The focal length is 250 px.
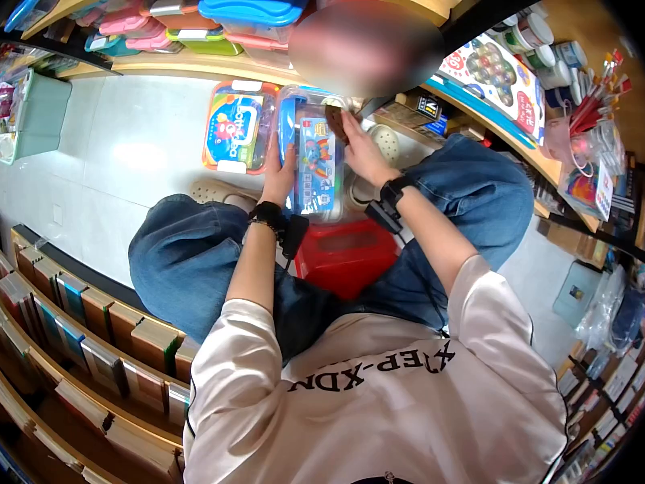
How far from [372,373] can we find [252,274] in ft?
0.650

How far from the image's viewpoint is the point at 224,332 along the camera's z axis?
26.0cm

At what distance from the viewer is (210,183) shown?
0.643 m

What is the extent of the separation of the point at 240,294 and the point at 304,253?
30.7 cm

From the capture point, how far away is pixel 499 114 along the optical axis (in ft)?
1.026

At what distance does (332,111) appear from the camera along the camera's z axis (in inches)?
16.00

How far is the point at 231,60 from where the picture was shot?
50.1 cm

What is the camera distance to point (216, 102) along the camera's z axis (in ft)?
1.651

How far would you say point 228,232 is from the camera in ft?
1.270

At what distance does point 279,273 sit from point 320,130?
0.876ft

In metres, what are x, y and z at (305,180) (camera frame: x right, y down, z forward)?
(-0.030, -0.112, 0.442)

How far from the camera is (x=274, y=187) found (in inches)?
15.48

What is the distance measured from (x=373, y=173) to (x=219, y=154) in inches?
15.41

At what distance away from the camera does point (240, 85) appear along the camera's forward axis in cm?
50.1

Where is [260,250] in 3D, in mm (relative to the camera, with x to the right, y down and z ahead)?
(-87, 12, 341)

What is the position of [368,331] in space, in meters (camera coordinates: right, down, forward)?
(0.071, 0.136, 0.357)
